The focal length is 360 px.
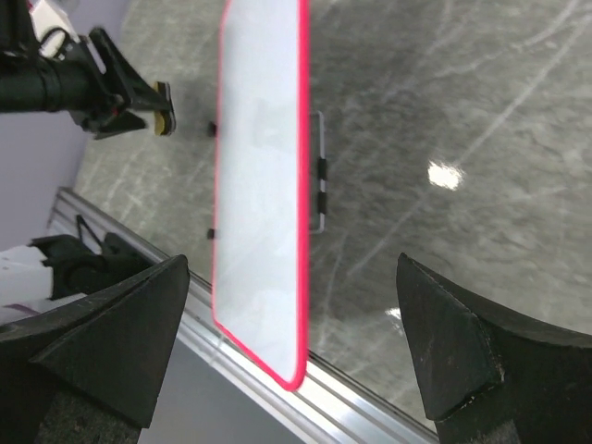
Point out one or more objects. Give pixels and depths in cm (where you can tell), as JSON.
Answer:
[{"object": "whiteboard", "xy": [259, 185], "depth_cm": 29.7}, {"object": "thin wire stand", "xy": [320, 175]}]

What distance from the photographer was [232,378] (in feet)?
1.59

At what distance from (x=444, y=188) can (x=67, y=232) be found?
2.298 feet

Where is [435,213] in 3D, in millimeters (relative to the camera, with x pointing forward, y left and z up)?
(374, -136, 7)

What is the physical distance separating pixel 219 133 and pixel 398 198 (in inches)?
10.10

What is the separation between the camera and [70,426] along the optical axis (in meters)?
0.08

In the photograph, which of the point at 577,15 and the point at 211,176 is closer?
the point at 577,15

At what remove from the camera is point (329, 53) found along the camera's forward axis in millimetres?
451

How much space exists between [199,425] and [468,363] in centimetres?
53.1

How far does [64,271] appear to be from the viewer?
466mm

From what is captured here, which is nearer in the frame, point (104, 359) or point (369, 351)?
point (104, 359)

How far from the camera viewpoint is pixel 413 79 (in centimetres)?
39.7

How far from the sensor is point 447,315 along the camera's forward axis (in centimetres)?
9.5

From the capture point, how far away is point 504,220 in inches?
13.48

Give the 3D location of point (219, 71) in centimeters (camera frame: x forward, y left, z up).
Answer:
(52.8, 12.2, 21.7)

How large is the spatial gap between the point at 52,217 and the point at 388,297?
0.71 m

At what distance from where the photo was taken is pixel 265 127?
0.29 metres

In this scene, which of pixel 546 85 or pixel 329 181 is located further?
pixel 329 181
